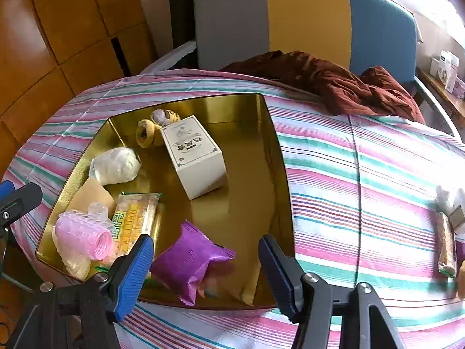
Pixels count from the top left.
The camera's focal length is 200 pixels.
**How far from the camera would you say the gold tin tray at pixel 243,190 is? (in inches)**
Roughly 9.3 in

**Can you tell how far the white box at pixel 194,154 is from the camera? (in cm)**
Roughly 21.3 cm

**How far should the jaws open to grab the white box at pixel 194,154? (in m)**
Roughly 0.052 m

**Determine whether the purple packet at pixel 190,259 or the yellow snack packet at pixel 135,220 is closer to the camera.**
The purple packet

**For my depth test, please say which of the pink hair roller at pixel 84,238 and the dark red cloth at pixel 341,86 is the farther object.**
The dark red cloth

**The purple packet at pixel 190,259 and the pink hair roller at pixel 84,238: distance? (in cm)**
Roughly 10.2 cm

